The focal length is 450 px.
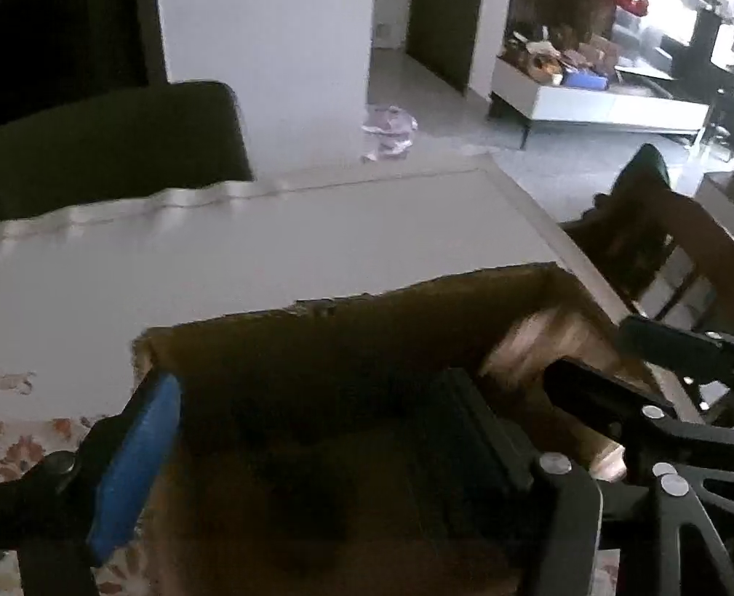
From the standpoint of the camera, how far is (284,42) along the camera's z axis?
107.9cm

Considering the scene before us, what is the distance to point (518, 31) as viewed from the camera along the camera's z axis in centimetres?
204.1

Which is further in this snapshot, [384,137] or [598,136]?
[598,136]

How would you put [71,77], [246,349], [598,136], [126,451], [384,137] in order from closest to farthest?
[126,451]
[246,349]
[71,77]
[384,137]
[598,136]

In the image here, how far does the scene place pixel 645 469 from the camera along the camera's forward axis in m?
0.092

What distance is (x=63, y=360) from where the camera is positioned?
1.056ft

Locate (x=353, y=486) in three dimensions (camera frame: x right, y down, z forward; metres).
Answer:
(-0.006, 0.125, 0.278)

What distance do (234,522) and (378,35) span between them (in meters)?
3.495

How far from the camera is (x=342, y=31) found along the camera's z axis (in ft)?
3.657

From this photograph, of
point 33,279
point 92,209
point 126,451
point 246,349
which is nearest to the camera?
point 126,451

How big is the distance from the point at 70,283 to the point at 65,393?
13.3 cm

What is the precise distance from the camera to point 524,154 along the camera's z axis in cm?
213.9

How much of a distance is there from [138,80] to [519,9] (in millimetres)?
1964

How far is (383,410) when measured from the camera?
28.9cm

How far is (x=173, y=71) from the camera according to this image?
101.4 cm

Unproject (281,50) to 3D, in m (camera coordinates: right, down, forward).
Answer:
(-0.224, -0.688, 1.092)

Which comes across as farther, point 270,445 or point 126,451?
point 270,445

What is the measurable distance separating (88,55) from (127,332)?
118.8cm

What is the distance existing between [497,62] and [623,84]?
0.892 meters

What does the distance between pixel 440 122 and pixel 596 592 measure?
2394 millimetres

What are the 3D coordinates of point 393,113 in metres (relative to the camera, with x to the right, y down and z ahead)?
(0.122, -0.755, 1.732)

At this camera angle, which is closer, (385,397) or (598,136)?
(385,397)

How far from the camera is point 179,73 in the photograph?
1027mm
